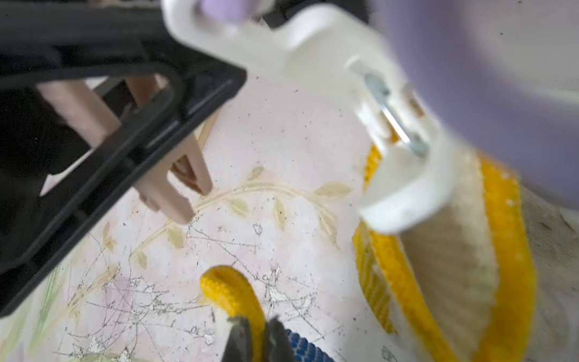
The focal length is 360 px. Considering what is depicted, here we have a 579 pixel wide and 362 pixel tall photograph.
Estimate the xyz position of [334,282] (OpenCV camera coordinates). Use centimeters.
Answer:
(2.9, 6.2, 25.8)

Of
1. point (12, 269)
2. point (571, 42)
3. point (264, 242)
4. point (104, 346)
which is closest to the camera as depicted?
point (12, 269)

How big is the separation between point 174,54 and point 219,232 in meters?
0.27

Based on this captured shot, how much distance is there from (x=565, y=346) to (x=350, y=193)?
0.422 feet

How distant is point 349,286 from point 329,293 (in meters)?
0.01

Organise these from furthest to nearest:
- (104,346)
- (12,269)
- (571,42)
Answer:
(104,346), (571,42), (12,269)

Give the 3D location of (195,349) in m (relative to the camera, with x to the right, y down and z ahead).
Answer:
(-0.078, 0.126, 0.304)

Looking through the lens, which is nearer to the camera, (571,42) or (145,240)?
(571,42)

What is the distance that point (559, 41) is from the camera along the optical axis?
0.728ft

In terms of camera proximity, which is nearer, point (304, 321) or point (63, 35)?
point (63, 35)

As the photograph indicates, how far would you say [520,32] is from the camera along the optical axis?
233mm

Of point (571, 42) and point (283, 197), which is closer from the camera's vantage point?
point (571, 42)

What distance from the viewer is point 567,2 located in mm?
223

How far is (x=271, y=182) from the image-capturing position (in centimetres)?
30.6

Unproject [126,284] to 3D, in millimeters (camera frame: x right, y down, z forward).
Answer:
(-169, 98, 368)

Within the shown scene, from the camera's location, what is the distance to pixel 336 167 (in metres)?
0.28

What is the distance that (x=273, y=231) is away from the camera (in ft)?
0.96

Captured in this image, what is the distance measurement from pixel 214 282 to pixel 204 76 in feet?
0.22

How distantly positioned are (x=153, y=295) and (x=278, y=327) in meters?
0.29

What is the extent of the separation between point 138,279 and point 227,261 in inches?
4.53

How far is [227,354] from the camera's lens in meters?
0.09

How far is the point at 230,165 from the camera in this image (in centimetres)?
33.3

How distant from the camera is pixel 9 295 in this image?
0.256 feet
